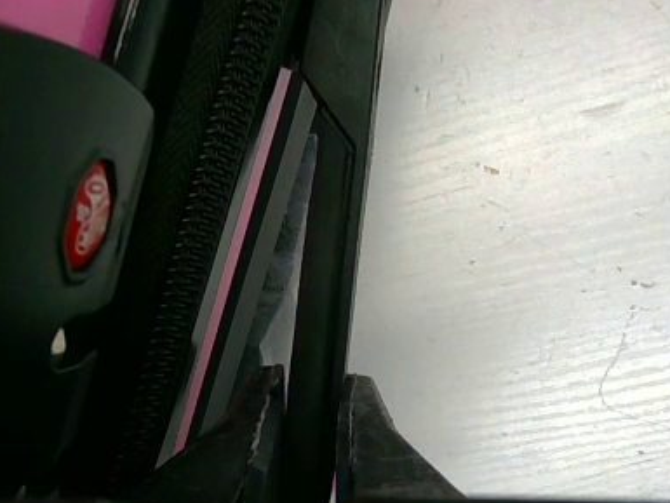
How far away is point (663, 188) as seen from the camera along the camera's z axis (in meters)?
0.20

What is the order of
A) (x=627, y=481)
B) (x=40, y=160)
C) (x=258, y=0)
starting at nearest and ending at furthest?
1. (x=40, y=160)
2. (x=258, y=0)
3. (x=627, y=481)

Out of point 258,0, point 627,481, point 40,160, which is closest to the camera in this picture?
point 40,160

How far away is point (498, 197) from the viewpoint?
211mm

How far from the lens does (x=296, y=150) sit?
13.4 centimetres

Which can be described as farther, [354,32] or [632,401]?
[632,401]

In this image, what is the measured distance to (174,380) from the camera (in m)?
0.13

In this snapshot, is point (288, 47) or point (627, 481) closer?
point (288, 47)

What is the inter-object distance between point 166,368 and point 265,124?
4.9cm

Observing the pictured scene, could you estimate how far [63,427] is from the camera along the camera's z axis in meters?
0.11

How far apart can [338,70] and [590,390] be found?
0.14 meters

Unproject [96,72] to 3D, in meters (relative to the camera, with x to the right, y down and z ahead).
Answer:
(-0.030, -0.022, 0.088)

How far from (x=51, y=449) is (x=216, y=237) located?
0.05 meters

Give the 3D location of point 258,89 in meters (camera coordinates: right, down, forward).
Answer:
(-0.014, -0.028, 0.124)

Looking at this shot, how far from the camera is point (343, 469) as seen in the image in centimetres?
9.1

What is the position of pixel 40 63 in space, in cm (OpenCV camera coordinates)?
(-3.3, -2.1, 7.8)

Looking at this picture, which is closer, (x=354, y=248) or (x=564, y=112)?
(x=354, y=248)

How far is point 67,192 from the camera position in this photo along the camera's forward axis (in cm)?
8.9

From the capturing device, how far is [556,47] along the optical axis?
209 mm

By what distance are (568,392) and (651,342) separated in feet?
0.10

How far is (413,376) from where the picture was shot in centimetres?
21.3

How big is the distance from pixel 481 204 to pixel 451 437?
7.3 centimetres

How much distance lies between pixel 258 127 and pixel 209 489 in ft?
0.23
